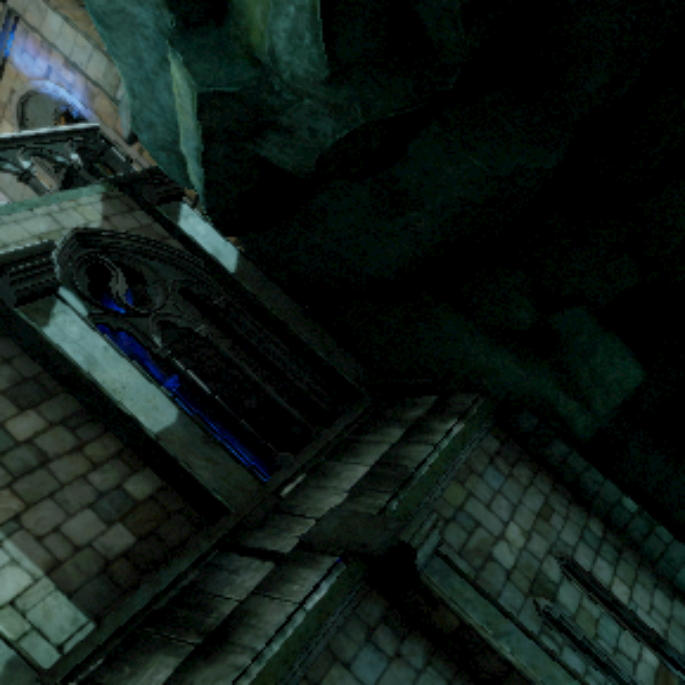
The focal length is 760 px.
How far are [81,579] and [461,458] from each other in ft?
15.9

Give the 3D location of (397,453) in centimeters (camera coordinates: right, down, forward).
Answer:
(79, 147, 1000)

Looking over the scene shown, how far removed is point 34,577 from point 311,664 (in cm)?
282

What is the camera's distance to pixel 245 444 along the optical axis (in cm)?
1361

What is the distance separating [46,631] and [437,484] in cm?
454

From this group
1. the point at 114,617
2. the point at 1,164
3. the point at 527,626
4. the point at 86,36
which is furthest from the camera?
the point at 86,36

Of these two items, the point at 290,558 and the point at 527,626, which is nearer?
the point at 290,558

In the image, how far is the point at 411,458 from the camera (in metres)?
9.82

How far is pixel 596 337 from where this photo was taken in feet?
37.2

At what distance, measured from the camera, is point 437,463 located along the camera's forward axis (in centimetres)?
985

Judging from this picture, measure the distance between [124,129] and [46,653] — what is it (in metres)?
11.6

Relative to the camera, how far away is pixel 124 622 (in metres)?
7.49

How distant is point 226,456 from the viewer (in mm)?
9425

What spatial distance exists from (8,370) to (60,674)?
3790 mm

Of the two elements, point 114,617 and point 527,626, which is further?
point 527,626

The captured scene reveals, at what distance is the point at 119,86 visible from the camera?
55.3ft

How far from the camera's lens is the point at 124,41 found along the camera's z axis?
8.90m

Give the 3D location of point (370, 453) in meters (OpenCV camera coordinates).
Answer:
(0.45, 1.47, 10.08)

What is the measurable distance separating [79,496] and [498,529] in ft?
16.5

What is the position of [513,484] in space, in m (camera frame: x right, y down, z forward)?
(2.50, 2.04, 10.61)

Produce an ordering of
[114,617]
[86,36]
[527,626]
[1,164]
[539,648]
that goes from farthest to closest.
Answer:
[86,36]
[1,164]
[527,626]
[539,648]
[114,617]

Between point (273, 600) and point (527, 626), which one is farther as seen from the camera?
point (527, 626)

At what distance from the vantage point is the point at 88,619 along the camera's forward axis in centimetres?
784
